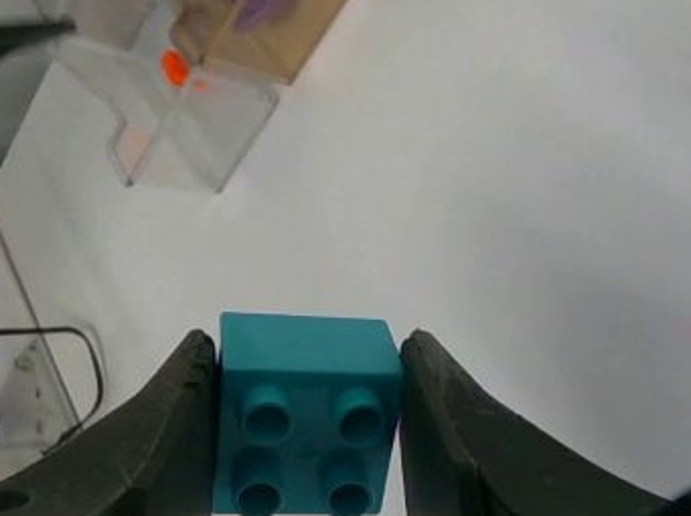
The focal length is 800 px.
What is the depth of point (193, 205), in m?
0.495
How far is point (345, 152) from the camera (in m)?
0.414
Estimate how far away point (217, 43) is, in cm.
39.6
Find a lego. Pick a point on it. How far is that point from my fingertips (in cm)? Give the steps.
Where the fingertips would meet: pixel (311, 351), depth ≈ 14.9 cm
Lego: pixel (309, 383), depth ≈ 13.1 cm
Forward = object depth − fingertip depth = 13.1 − 14.9 = -1.8 cm
Right of the fingertips ≈ 0.0 cm
Down from the fingertips ≈ 0.3 cm
Straight-line distance = √(forward² + right² + down²) = √((-1.8)² + 0.0² + 0.3²) = 1.8 cm
